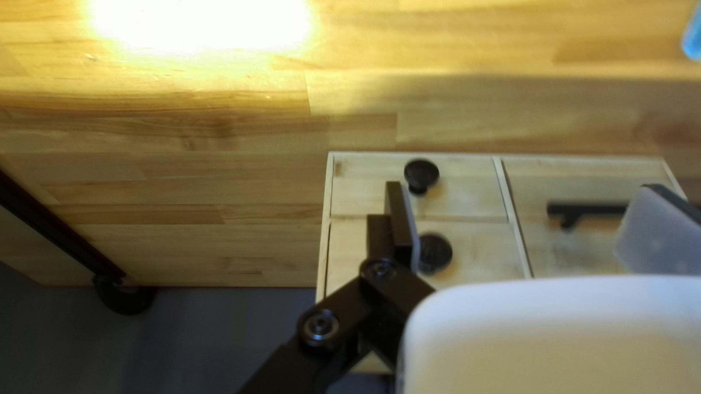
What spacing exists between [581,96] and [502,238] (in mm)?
142

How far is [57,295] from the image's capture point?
2.233 ft

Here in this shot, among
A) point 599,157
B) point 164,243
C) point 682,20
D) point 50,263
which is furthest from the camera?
point 50,263

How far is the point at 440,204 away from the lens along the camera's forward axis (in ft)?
1.048

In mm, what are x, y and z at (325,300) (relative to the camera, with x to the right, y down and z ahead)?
(-6, 26, 101)

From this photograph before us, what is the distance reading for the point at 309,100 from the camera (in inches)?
13.13

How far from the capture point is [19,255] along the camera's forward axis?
586 millimetres

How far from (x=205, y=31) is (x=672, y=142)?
42.4 cm

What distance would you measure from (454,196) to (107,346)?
0.624 m

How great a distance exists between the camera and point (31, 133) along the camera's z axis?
0.374 m

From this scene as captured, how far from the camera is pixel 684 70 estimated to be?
0.302m

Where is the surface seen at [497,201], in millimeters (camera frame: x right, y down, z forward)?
(123, 0, 323)

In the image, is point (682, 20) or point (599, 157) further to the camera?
point (599, 157)

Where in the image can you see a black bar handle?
[583, 209]

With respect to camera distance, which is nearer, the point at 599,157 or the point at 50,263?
the point at 599,157

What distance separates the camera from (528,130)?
35.5 centimetres

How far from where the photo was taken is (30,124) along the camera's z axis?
36.3 cm

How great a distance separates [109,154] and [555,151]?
448 mm
